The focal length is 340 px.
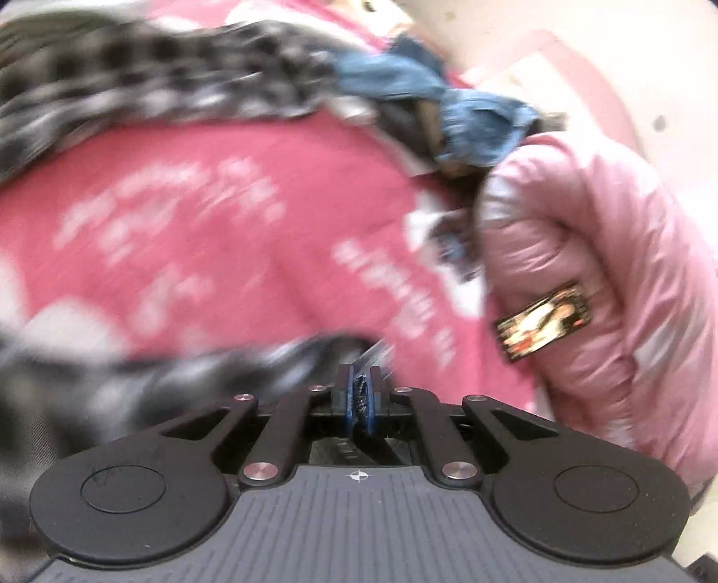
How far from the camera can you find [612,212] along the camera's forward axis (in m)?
0.33

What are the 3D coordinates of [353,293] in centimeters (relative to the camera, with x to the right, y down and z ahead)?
(-0.6, -0.3, 28.7)

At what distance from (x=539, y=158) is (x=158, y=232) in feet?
1.46

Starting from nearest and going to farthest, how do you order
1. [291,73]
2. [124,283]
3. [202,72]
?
[124,283], [202,72], [291,73]

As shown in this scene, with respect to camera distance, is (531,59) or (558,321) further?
(531,59)

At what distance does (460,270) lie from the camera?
433mm

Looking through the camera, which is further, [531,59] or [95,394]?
[531,59]

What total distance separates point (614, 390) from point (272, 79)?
0.65 metres

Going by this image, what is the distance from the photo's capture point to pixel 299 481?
0.06 metres

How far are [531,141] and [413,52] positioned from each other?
30.6 centimetres

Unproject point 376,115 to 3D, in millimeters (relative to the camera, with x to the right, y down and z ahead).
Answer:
(22, -260, 431)

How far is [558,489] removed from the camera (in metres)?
0.05

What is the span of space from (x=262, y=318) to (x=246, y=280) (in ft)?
0.10

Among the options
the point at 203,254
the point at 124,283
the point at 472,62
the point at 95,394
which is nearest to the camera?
the point at 95,394

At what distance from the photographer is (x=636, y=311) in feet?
1.12

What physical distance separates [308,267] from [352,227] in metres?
0.08

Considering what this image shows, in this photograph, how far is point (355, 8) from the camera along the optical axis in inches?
41.32

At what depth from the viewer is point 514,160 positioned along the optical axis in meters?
0.41

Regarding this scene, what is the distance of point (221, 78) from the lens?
279mm

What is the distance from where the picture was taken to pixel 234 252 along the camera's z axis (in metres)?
0.23

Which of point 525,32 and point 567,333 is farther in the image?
point 525,32

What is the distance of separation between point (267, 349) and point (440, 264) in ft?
0.85

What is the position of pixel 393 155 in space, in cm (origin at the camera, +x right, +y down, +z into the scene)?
(4.7, -20.1, 44.7)
